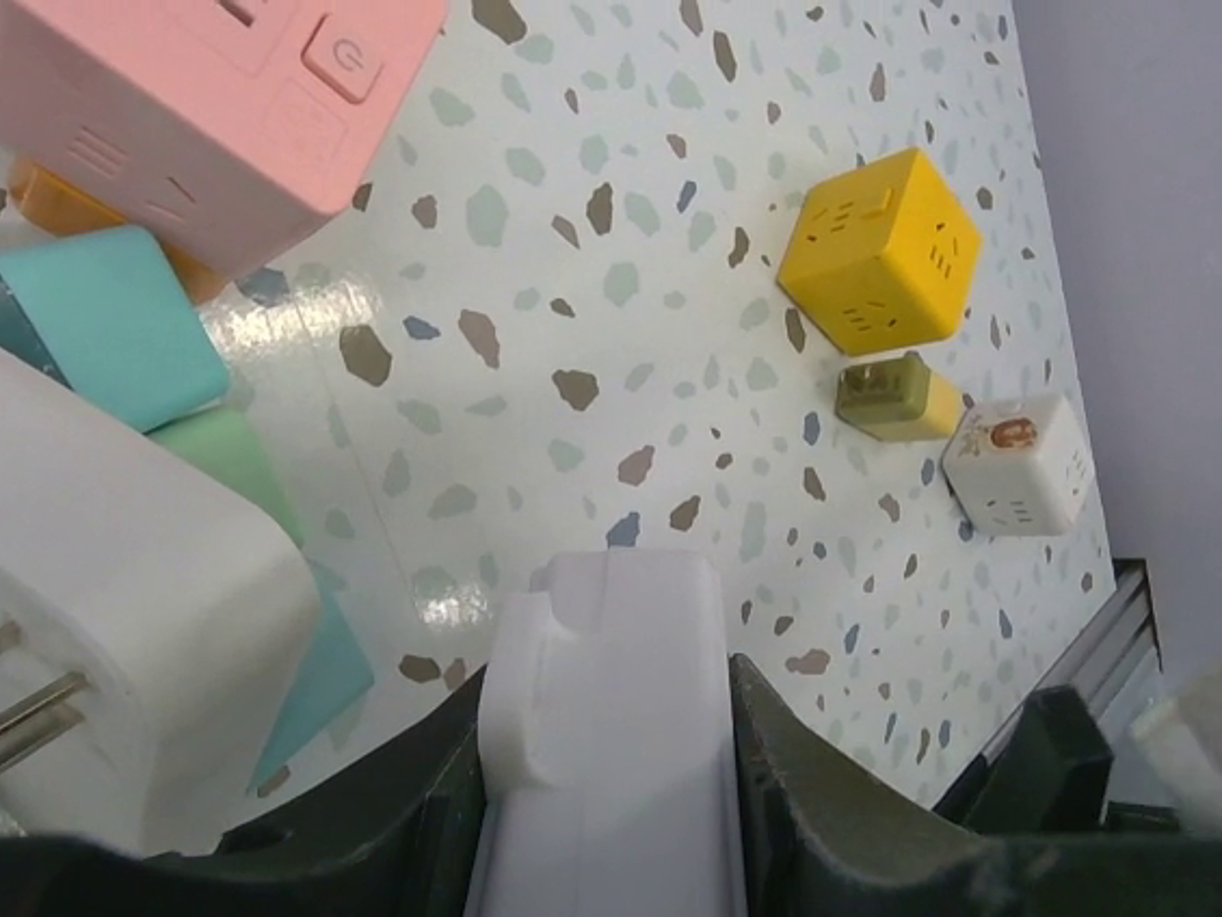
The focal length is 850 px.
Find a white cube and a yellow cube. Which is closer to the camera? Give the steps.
White cube: at (1017, 463), depth ≈ 43.1 cm
Yellow cube: at (883, 249), depth ≈ 33.6 cm
Compare the depths: 33.6 < 43.1
Closer to the camera: yellow cube
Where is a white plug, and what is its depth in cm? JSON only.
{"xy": [148, 604], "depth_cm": 11.3}
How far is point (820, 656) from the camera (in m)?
0.395
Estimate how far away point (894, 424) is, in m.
0.398
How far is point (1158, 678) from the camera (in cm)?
66.8
